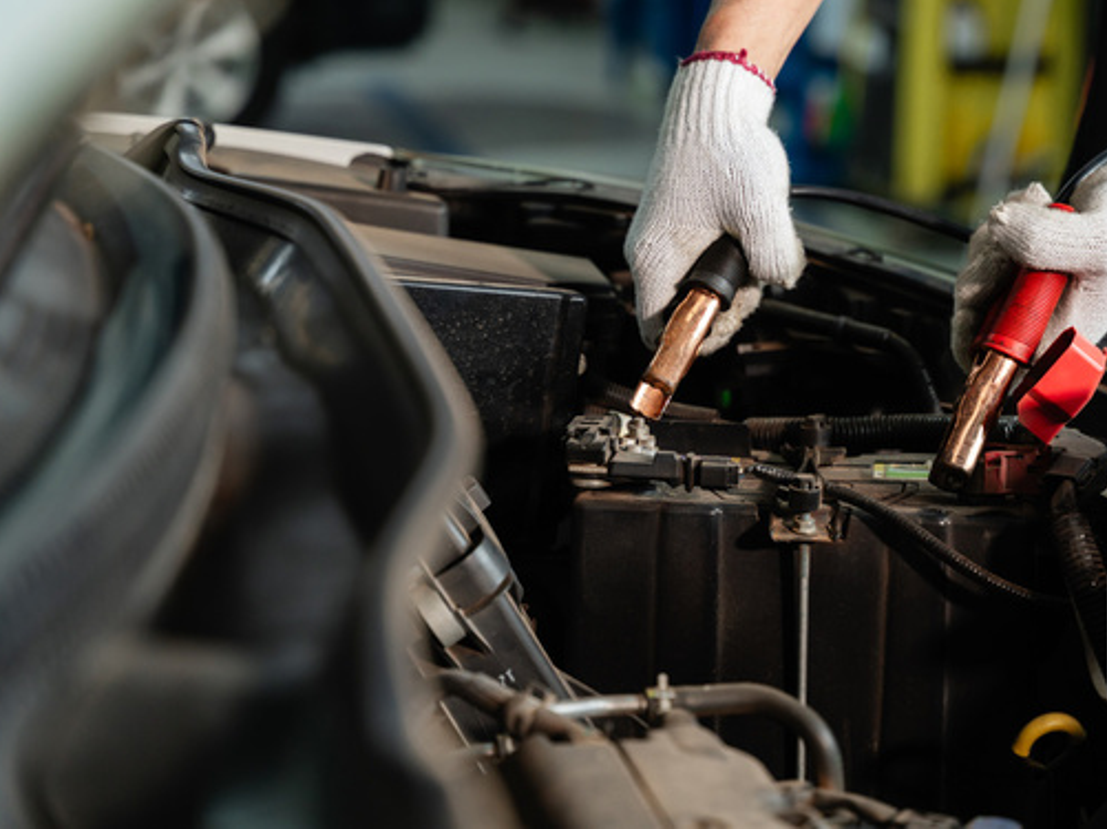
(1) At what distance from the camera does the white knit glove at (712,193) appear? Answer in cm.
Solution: 116.7 centimeters
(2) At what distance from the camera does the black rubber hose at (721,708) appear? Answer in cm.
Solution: 89.1 centimeters
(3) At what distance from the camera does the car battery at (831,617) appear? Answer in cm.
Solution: 102.0 centimeters
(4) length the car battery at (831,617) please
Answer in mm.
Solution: 242 millimeters
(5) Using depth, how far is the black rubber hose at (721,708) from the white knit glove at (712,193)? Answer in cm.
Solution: 35.6 centimeters
